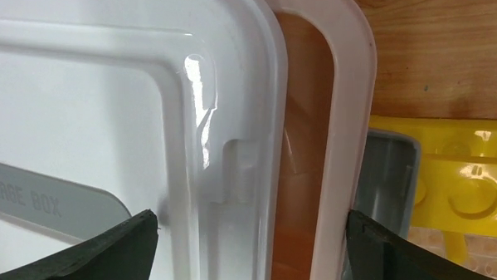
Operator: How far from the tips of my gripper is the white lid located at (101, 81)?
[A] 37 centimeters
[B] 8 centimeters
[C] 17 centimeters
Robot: B
